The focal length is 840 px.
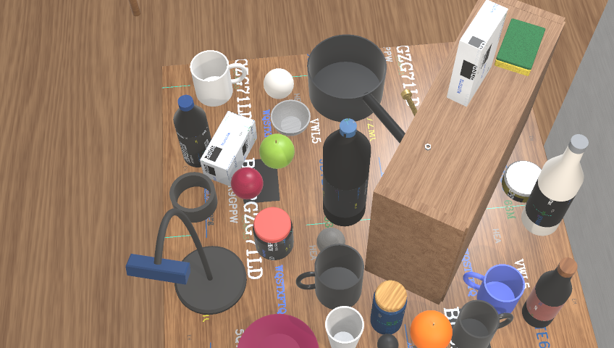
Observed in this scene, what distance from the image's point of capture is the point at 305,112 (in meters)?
1.81

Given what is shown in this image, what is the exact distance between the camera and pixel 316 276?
1.54m

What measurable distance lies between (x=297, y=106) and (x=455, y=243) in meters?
0.58

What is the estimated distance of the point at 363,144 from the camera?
4.907 feet

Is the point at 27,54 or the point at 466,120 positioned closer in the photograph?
the point at 466,120

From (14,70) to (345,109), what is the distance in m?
1.36

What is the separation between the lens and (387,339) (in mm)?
1545

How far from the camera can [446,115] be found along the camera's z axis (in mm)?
1440

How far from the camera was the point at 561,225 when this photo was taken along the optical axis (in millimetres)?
1696

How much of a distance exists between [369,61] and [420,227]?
1.928ft

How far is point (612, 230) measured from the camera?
195.9 cm

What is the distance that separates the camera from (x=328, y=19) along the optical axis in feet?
9.00

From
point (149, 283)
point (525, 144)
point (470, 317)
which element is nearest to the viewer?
point (470, 317)

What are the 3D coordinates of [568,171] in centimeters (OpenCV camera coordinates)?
(46.8, -0.5, 149.5)

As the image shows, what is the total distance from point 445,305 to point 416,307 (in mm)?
56

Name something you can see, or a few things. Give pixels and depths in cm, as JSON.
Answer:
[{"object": "ball", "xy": [329, 238], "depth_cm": 162.9}, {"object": "box", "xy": [229, 148], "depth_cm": 171.7}]

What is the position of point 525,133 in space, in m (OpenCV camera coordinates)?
(0.472, -0.087, 1.805)
